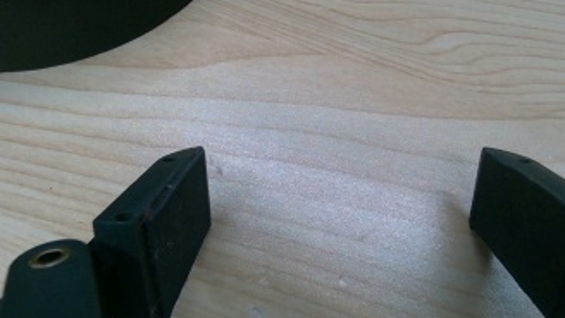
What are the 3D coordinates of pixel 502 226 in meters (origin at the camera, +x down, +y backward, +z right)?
(0.014, -0.076, 0.047)

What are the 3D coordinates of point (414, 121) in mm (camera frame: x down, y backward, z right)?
(-12, -114, 41)

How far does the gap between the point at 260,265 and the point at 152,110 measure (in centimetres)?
6.1

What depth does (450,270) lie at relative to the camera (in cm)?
9.3

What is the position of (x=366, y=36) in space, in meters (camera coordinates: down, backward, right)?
(-0.043, -0.131, 0.030)

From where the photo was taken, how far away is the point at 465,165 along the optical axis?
4.17 inches

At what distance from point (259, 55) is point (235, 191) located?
50 mm

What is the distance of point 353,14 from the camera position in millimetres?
136

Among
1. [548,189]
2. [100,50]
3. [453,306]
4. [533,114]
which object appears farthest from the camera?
[100,50]

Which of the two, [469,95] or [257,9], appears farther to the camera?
[257,9]

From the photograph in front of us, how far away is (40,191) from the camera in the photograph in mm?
110

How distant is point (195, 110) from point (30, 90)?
0.06m

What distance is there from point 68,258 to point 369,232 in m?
0.07

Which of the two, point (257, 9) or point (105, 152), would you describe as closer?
point (105, 152)

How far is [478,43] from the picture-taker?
12.7 centimetres

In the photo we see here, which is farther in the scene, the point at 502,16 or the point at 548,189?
the point at 502,16

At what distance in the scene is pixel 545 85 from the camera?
0.384 ft

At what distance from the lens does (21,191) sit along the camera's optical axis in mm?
111

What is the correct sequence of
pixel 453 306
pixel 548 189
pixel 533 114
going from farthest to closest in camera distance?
pixel 533 114 → pixel 453 306 → pixel 548 189

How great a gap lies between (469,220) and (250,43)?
91mm

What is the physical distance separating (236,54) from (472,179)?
86 millimetres

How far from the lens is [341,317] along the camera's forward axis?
3.54 inches

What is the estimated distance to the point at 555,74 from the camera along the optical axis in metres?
0.12
